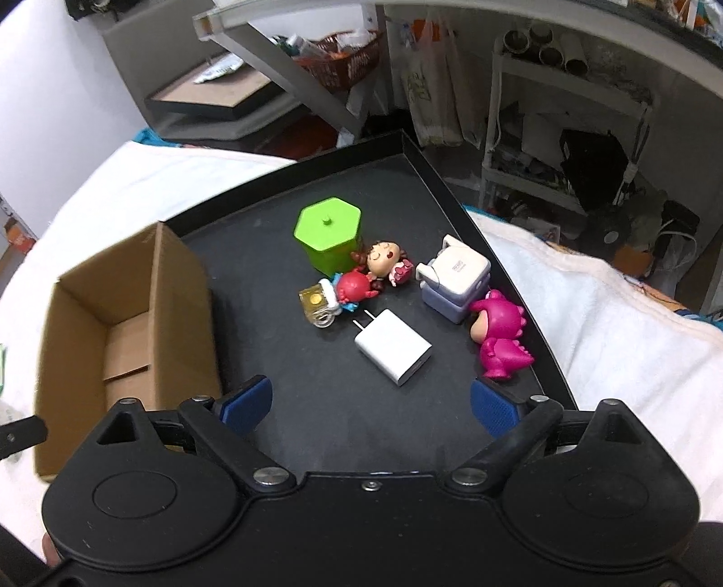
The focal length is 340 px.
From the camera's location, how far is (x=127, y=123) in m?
1.152

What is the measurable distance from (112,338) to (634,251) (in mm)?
837

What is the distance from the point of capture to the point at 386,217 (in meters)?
0.317

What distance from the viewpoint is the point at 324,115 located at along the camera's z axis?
0.605 m

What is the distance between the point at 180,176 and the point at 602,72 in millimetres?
706

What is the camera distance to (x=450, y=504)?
0.161 feet

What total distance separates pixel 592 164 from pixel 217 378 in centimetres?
67.1

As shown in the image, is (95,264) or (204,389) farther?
(95,264)

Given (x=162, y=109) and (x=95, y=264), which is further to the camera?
(x=162, y=109)

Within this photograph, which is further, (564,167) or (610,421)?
(564,167)

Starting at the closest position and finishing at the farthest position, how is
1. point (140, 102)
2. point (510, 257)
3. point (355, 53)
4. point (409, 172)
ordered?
point (510, 257)
point (409, 172)
point (355, 53)
point (140, 102)

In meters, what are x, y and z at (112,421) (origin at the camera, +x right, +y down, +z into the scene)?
(-0.071, 0.034, 0.067)

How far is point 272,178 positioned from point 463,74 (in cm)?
40.7

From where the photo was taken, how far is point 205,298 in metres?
0.254

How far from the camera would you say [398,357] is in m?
0.227

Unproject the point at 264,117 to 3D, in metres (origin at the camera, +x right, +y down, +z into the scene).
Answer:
(-0.206, -0.346, 0.555)

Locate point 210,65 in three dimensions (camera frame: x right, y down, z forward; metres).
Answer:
(-0.445, -0.643, 0.686)

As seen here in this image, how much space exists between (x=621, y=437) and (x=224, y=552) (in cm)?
9.5

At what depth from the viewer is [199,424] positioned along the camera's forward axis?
72 millimetres

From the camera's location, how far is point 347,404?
23.4 cm

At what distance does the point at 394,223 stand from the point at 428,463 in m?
0.212

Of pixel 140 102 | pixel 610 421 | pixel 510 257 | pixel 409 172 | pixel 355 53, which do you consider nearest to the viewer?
pixel 610 421

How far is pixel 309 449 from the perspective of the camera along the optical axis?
0.720 feet
